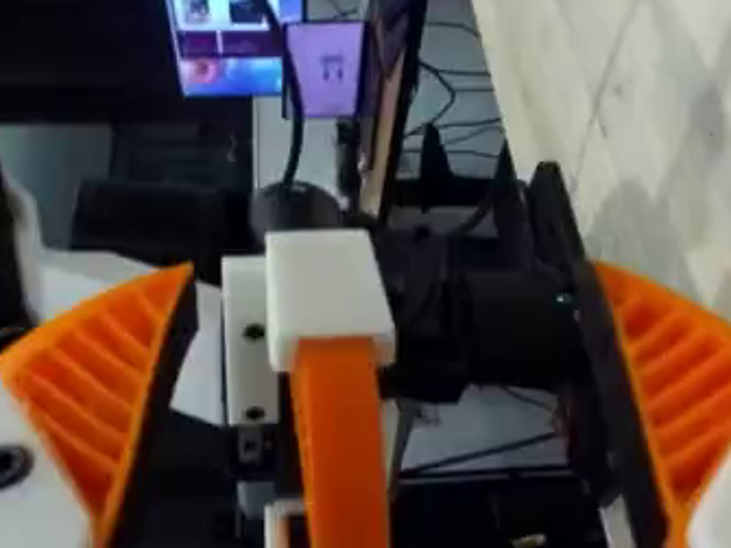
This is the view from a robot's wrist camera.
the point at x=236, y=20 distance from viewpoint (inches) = 84
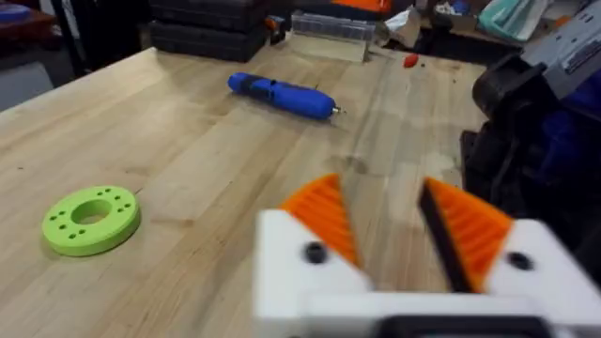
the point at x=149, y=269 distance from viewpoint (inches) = 13
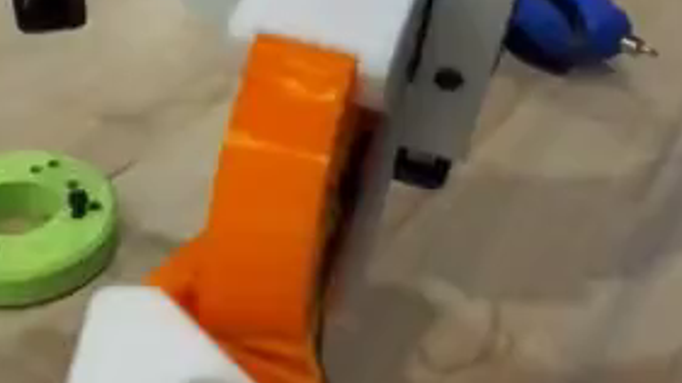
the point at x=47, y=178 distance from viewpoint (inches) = 16
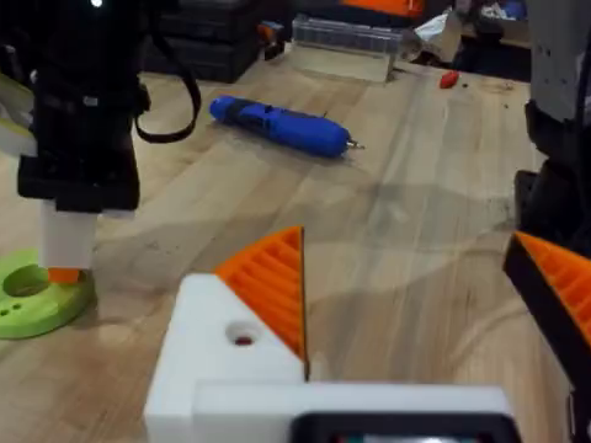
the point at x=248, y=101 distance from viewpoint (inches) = 24
